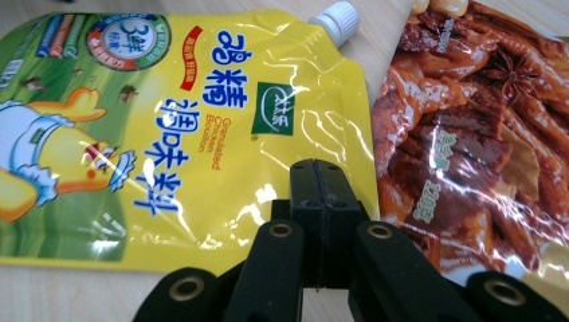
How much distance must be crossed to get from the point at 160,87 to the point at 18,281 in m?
0.106

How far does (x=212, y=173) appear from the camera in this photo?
12.6cm

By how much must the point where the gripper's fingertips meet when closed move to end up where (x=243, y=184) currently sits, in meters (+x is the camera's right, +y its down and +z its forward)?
(-0.026, 0.001, 0.013)

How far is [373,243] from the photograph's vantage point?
0.065m

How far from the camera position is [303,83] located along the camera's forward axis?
0.143 meters

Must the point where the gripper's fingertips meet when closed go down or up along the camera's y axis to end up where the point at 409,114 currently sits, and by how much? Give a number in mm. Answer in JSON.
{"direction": "up", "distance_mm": 31}

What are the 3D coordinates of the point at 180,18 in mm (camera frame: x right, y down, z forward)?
(-56, -79, 158)

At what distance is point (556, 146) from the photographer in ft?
0.423

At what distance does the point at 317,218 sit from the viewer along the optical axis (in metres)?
0.074

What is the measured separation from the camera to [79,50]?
0.147 metres

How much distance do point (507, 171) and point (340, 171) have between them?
0.085 meters

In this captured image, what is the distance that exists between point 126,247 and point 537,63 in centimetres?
21.3

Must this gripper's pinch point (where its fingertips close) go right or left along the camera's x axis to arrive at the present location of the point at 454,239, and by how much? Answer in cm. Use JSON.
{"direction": "right", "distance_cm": 6.1}

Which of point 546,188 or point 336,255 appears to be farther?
point 546,188

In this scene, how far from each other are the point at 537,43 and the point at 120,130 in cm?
21.2

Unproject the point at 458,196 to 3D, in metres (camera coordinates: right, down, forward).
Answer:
(0.075, 0.015, 0.124)

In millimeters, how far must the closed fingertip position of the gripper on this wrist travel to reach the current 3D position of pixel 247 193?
28

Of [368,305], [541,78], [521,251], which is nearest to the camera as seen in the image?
[368,305]

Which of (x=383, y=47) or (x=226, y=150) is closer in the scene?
(x=226, y=150)

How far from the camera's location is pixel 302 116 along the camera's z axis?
0.138 metres

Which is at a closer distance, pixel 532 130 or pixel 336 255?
pixel 336 255

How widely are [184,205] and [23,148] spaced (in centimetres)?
7.5

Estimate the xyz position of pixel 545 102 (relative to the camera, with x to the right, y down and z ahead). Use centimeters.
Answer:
(12.5, -2.8, 13.8)

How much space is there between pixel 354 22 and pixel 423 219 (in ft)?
0.353

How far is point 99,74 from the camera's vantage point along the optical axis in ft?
0.463

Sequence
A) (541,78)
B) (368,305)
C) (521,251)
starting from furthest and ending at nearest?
1. (541,78)
2. (521,251)
3. (368,305)

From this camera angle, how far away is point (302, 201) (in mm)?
76
